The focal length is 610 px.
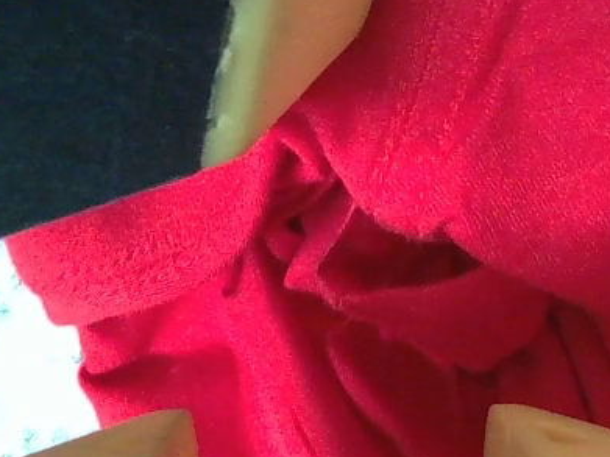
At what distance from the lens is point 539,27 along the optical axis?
0.273 ft

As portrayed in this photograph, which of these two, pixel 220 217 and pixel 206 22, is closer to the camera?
pixel 206 22

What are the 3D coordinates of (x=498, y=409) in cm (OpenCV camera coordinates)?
(2.8, 2.6, 8.7)

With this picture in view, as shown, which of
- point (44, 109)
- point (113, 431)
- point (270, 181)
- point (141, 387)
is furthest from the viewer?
point (141, 387)

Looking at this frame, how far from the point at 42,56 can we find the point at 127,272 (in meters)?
0.062

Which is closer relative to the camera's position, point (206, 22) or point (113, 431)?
point (206, 22)

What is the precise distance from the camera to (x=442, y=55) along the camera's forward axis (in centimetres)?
8.5

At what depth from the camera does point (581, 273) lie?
0.091 meters

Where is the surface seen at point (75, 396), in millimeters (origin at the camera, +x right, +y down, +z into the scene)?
(-85, 62, 231)

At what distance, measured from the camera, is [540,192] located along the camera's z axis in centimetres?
8.6

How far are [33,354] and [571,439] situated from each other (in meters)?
0.223

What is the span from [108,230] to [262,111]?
0.172ft

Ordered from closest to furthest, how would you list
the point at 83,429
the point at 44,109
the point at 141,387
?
the point at 44,109
the point at 141,387
the point at 83,429

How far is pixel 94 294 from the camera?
0.109m

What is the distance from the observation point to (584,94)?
0.273 feet

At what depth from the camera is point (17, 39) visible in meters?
0.046

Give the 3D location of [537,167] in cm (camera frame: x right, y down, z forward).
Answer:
(3.4, -0.9, 8.6)

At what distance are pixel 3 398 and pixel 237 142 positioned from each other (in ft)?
0.767

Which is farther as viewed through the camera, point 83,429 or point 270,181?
point 83,429

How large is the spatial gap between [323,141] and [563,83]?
0.036 metres

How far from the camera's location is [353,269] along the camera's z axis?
0.129m

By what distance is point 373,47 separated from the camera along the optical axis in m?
0.088

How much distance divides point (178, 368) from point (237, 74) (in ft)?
0.376
